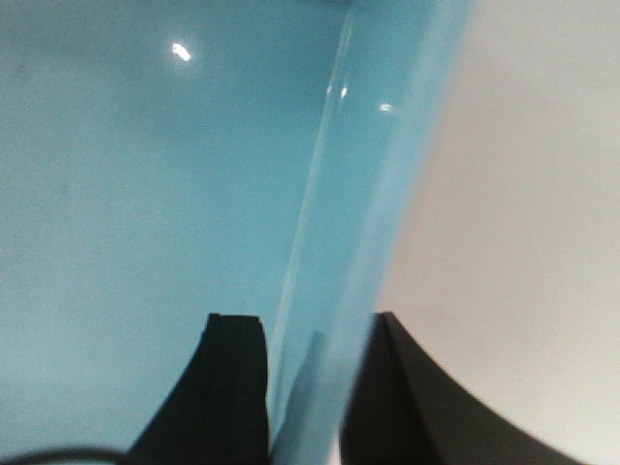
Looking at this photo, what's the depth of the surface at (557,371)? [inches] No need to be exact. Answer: Approximately 8 inches.
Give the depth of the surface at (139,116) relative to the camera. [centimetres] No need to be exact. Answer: About 19 centimetres from the camera.
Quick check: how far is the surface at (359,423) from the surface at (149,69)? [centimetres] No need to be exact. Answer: They're about 15 centimetres apart.
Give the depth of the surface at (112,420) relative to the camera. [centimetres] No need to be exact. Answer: The camera is 20 centimetres from the surface at (112,420).
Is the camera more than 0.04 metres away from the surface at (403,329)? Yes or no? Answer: yes
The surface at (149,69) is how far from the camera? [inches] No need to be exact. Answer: That's 7 inches.
